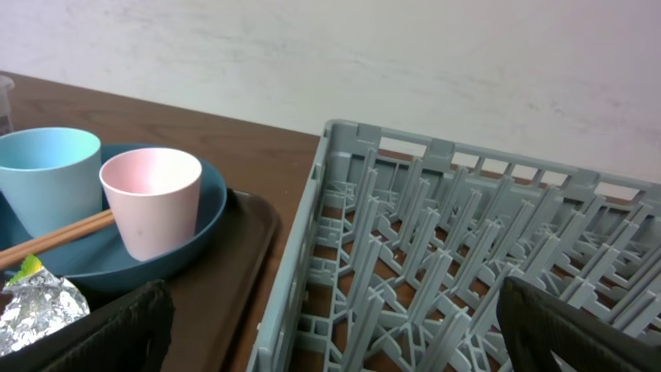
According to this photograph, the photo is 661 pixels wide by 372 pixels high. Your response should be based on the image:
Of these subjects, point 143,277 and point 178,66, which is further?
point 178,66

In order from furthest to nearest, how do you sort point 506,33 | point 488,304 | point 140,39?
point 140,39, point 506,33, point 488,304

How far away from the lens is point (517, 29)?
49.5 centimetres

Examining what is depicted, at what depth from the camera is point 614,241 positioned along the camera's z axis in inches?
15.54

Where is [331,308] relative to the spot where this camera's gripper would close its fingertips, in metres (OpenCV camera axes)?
(0.003, 0.070, 0.189)

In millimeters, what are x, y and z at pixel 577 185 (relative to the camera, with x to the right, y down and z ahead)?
(307, 1, 407)

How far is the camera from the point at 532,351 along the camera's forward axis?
0.082 metres

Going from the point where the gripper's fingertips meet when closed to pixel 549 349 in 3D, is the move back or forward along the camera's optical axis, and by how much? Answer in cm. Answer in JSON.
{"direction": "back", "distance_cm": 2.0}

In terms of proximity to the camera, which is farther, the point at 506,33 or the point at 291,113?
the point at 291,113

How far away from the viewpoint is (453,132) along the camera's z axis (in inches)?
22.92

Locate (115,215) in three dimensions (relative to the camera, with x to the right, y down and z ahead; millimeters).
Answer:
(-167, 24, 262)

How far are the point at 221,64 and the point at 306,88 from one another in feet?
0.488

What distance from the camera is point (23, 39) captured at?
1.904 ft

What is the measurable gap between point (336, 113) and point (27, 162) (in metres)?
0.421

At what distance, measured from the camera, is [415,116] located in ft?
1.885

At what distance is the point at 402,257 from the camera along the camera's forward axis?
358 mm

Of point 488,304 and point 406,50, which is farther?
point 406,50

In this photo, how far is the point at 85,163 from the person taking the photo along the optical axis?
0.872 ft

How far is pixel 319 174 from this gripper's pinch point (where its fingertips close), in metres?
0.194

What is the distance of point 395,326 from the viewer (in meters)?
0.269

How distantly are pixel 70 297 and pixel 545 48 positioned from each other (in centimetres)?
63.7

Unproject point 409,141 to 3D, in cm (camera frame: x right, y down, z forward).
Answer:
(9.8, -5.2, 40.1)

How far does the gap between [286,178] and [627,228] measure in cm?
40.2

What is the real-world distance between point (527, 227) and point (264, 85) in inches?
17.65

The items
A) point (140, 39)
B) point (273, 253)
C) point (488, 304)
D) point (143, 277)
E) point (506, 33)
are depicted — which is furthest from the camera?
point (140, 39)

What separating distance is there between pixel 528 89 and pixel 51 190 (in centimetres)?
62.4

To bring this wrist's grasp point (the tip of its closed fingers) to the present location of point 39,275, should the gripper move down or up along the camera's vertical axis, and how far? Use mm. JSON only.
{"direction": "down", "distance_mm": 21}
